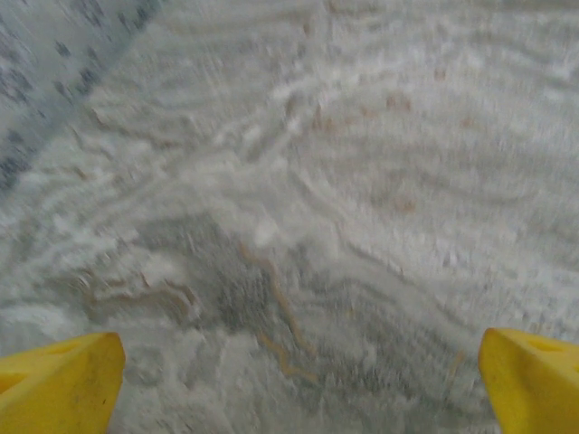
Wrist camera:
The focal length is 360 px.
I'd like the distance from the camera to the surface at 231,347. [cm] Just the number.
14.1
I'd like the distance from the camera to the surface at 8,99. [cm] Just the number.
27.2
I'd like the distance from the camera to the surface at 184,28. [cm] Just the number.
31.0
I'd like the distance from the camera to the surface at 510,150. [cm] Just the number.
16.9
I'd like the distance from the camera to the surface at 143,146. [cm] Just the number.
22.5
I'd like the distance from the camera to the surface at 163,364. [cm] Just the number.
14.2
